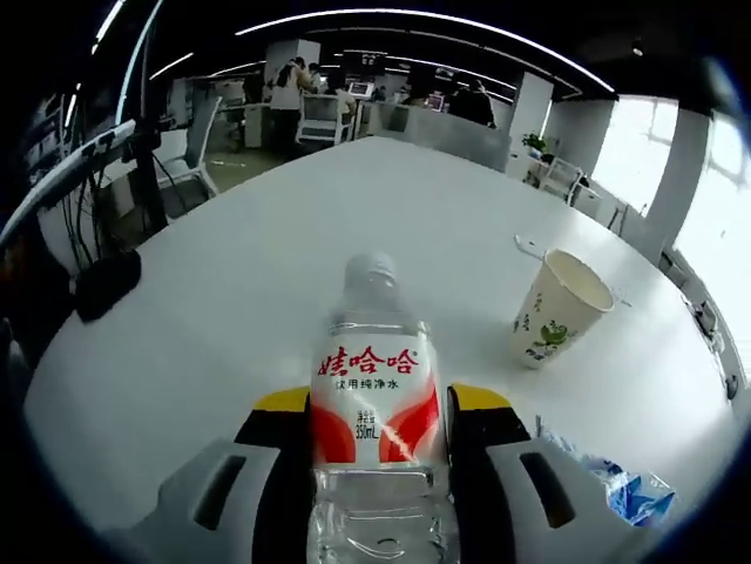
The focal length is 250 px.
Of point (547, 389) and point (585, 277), point (547, 389) is lower.
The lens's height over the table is 5.8 in.
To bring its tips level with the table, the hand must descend 1.1 in.
